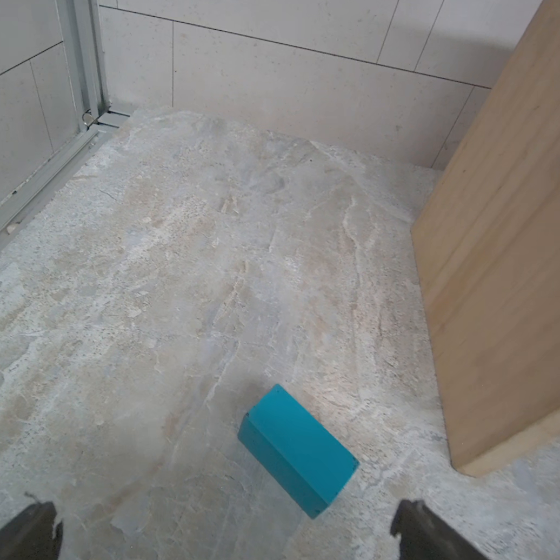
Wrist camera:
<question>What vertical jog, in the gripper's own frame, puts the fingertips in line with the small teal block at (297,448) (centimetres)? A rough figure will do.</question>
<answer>down 4</answer>
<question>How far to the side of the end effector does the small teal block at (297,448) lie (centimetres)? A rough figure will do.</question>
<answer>right 3</answer>
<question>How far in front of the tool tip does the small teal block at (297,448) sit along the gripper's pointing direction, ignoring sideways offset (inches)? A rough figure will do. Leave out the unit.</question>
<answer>2</answer>
